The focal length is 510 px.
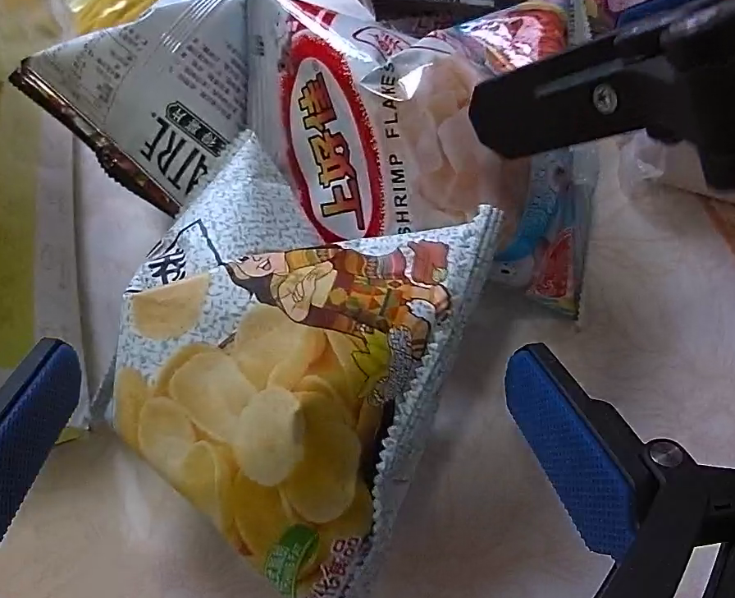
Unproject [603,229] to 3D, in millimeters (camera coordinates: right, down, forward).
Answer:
(90, -23, 177)

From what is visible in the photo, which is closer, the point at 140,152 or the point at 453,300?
the point at 453,300

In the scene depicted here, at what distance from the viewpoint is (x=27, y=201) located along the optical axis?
0.154 meters

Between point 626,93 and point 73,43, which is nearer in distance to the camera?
point 626,93

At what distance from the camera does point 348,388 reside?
99 mm

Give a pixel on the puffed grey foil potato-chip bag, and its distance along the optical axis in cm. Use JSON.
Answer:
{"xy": [288, 397], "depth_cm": 9.6}

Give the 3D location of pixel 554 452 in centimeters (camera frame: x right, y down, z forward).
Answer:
(3.9, 3.2, 9.6)

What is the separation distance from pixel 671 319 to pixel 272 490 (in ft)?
0.476

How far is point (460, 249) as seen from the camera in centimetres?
11.3

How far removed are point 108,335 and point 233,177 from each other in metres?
0.090

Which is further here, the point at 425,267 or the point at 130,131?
the point at 130,131

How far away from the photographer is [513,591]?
133 millimetres

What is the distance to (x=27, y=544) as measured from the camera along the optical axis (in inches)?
5.69

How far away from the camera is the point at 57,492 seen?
0.154 m

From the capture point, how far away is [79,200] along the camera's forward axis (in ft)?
0.676

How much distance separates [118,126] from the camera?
0.144 m

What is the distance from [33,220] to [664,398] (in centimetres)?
23.2

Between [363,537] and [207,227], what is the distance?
0.281 feet
